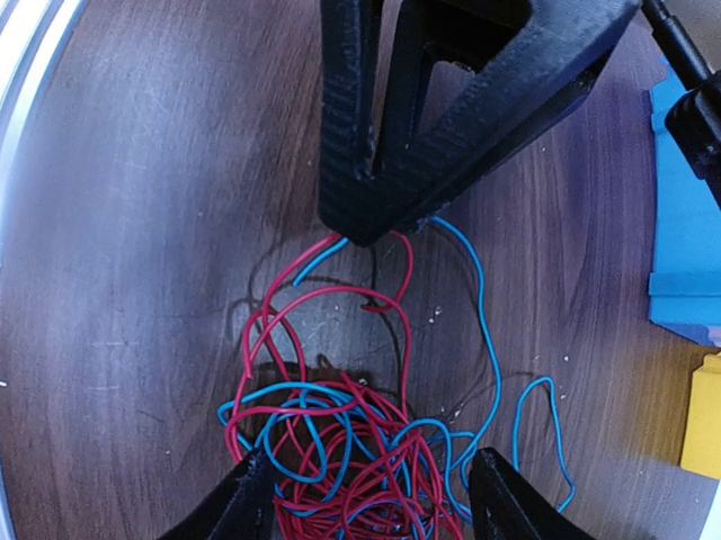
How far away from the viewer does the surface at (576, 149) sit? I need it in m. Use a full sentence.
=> The surface at (576, 149) is at a depth of 0.201 m.
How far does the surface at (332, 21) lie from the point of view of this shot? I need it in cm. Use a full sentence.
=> The z-distance from the camera to the surface at (332, 21) is 6.9 cm.
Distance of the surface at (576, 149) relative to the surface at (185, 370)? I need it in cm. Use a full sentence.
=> The segment joining the surface at (185, 370) and the surface at (576, 149) has a length of 23.6 cm.
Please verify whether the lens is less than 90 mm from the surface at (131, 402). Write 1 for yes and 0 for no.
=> 0
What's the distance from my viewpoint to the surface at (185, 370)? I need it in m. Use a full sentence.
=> In camera coordinates, the surface at (185, 370) has a depth of 0.126 m.
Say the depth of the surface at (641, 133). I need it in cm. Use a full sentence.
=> Measured from the camera, the surface at (641, 133) is 23.5 cm away.
